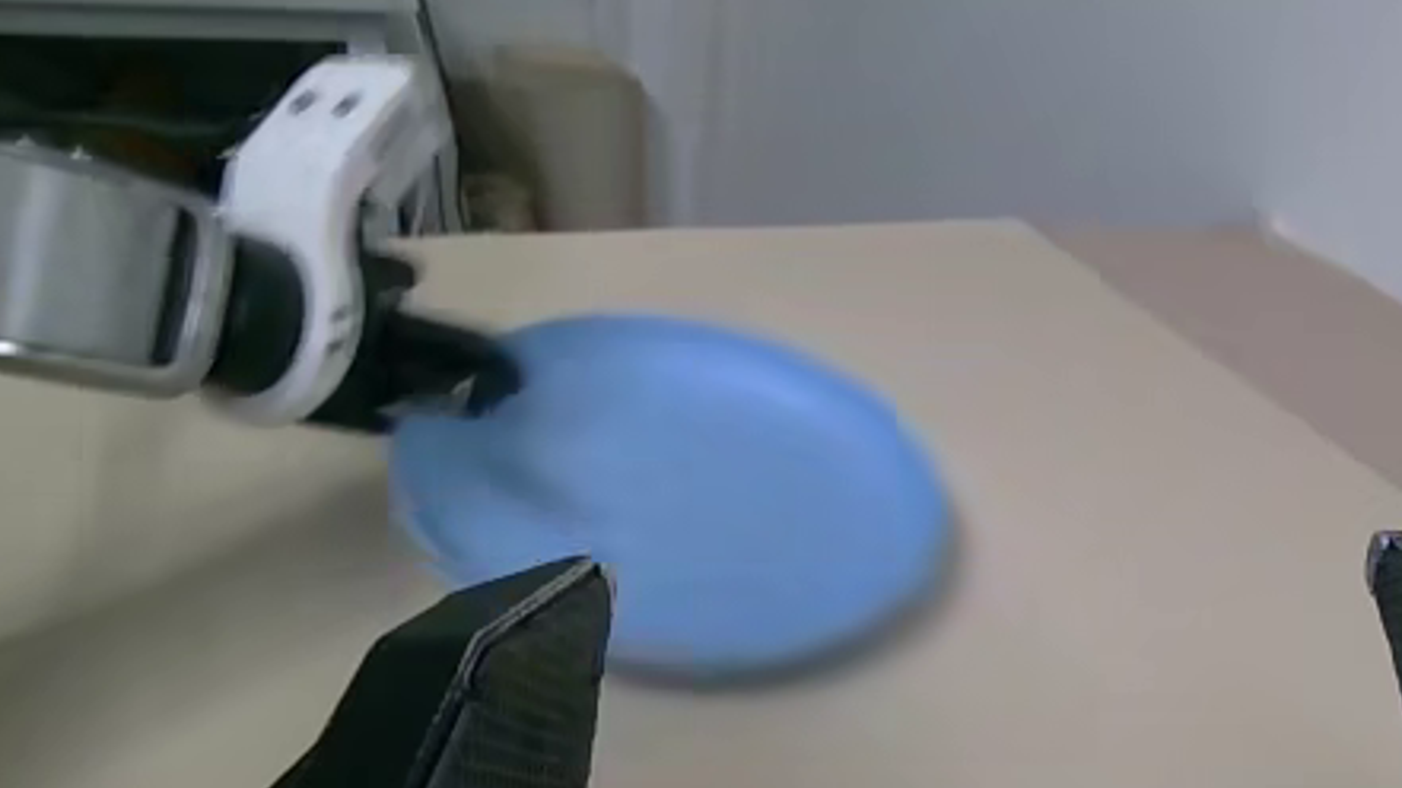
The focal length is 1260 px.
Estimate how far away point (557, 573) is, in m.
0.095
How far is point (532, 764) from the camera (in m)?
0.082
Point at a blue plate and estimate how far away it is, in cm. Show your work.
Pixel: (688, 484)
Edge pixels: (395, 428), (944, 565)
Span in pixels = √((944 − 395)² + (565 − 428)²) = 566 px
True span ≈ 19.9 cm
Distance from the camera = focal length × true span ÷ span in pixels = 1260 × 19.9 ÷ 566 = 44.3 cm
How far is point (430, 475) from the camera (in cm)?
42.9
